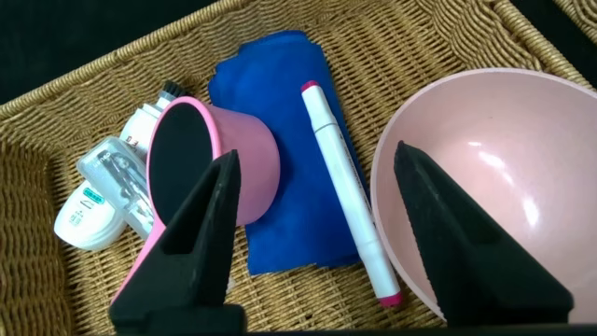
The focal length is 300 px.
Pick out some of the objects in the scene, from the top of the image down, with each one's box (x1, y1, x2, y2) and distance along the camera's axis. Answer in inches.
wicker basket: [0, 0, 590, 335], 10.6 in
blue cloth: [208, 31, 358, 274], 7.7 in
pink bowl: [371, 68, 597, 323], 7.8 in
white marker pen: [301, 80, 402, 306], 7.5 in
white bottle: [54, 82, 184, 251], 8.8 in
pink cup: [113, 97, 280, 301], 7.4 in
clear plastic case: [76, 136, 154, 240], 8.4 in
white round container: [54, 181, 127, 251], 8.8 in

